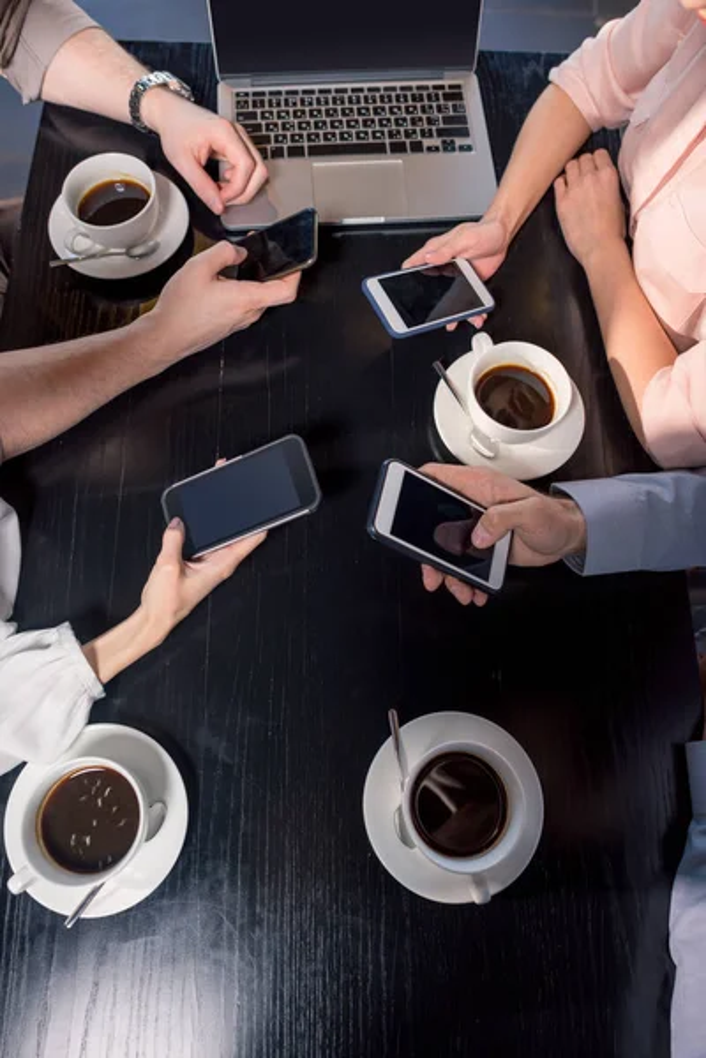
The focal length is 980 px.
What would a ruler say the smartphone near (244, 496) is, lengthwise, in inches? 5.5 inches
Give me the width of the smartphone near (244, 496), please. Report lengths in inches. 2.7 inches
how far apart the laptop keyboard near (355, 120) and the smartphone near (244, 496)
Report lengths in inches. 18.1 inches
